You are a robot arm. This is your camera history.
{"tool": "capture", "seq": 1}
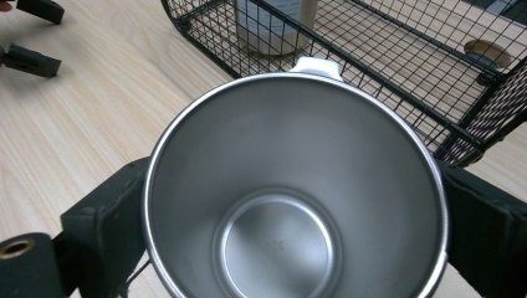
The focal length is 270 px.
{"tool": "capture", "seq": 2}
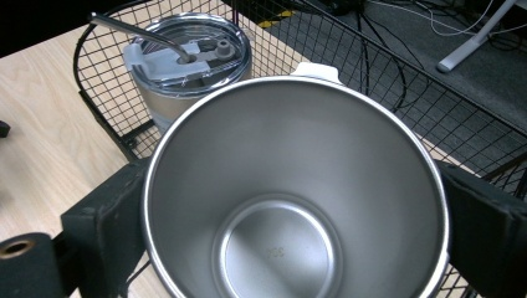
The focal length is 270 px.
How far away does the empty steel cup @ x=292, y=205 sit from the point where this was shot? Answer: ~11.6 cm
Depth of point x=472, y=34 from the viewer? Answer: ~159.6 cm
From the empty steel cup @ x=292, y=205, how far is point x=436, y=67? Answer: ~166.5 cm
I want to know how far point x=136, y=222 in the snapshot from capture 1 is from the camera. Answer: ~7.0 cm
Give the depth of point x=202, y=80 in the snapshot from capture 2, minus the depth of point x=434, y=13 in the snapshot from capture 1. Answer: -16.8 cm
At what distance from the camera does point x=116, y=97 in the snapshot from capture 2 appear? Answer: ~37.8 cm
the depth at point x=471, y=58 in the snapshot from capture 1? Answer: ~29.3 cm
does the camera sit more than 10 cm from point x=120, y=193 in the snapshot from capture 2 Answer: no
